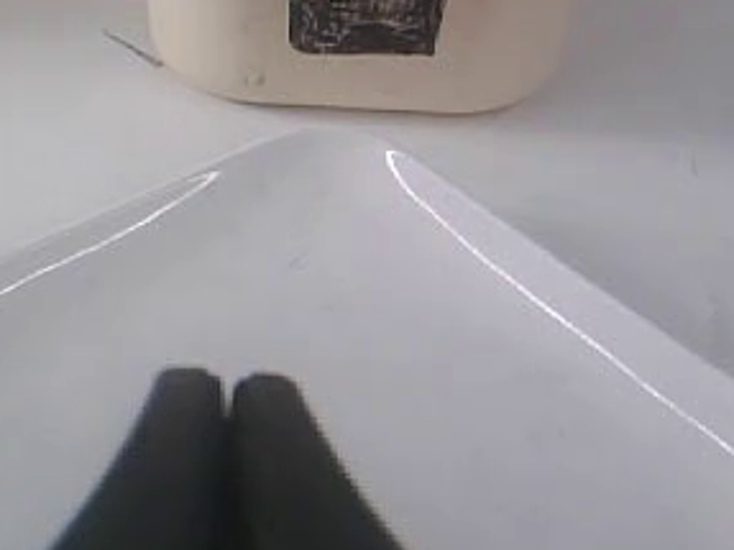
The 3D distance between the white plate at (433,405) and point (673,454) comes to 0.06 meters.
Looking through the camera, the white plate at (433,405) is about 0.36 meters away.
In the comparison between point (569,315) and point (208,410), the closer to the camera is point (208,410).
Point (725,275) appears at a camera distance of 0.41 meters.
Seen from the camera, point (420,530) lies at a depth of 0.33 meters.
